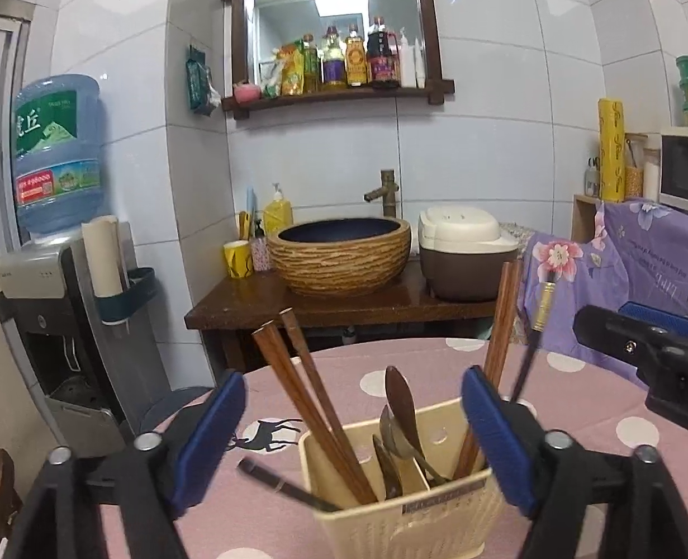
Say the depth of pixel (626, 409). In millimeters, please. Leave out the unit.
338
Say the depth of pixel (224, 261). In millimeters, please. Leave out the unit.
1069
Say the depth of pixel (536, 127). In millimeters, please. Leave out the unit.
1018
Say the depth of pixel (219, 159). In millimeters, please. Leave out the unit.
1044
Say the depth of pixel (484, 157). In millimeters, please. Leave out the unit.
1075
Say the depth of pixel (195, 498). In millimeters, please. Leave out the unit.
68
